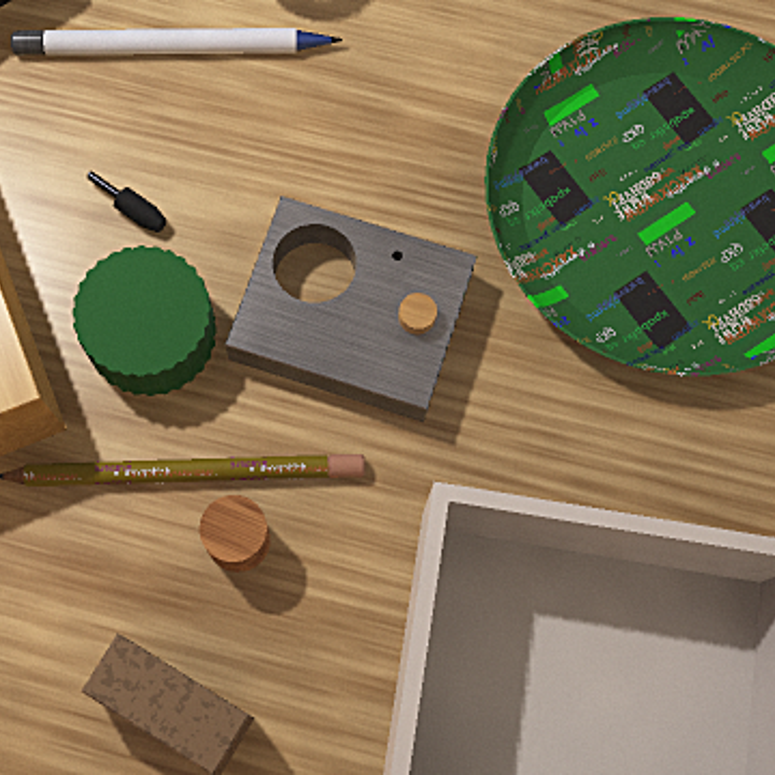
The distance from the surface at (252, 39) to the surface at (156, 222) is 0.094 m.
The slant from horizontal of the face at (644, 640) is 0 deg.
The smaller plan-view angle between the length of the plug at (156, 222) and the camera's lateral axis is 36 deg.
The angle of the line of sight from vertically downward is 16 deg.
